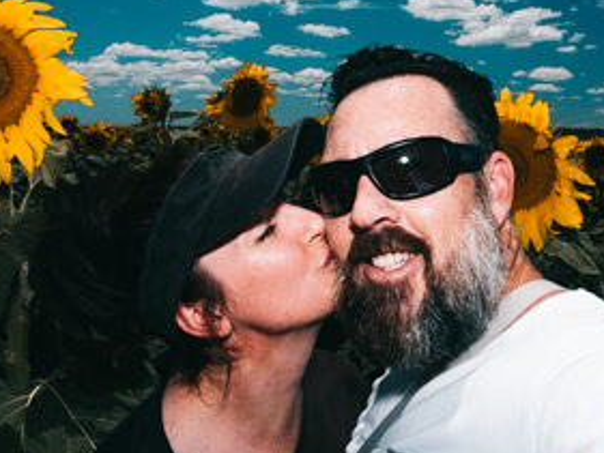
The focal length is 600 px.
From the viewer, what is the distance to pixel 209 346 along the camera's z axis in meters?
2.25

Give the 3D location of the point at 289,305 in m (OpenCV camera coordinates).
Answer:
(-0.05, 0.28, 2.22)

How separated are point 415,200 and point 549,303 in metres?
0.59

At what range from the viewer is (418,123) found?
7.10 feet

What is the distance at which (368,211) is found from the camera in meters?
2.08

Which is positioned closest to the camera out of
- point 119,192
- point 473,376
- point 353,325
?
point 473,376

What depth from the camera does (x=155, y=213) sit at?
2.37 m

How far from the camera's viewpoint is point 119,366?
8.19ft

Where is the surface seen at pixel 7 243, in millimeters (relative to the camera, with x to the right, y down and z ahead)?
(-1078, 54, 2207)

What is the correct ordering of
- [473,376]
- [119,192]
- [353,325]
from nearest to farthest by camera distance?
[473,376] → [353,325] → [119,192]

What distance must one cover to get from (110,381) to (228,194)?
0.96 metres

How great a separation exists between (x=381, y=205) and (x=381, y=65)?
0.65m

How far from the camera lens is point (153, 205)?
2387 mm

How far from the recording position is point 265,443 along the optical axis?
222cm

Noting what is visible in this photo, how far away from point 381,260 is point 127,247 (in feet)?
3.27

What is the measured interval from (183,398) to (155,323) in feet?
0.94

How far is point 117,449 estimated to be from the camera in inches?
78.5

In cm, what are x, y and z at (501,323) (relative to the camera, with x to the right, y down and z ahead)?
(57, 27, 176)

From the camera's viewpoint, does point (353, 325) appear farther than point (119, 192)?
No

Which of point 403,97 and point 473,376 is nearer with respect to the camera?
point 473,376

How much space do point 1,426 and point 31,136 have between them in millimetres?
1169

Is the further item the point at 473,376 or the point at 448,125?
the point at 448,125

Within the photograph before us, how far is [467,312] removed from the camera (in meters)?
1.83
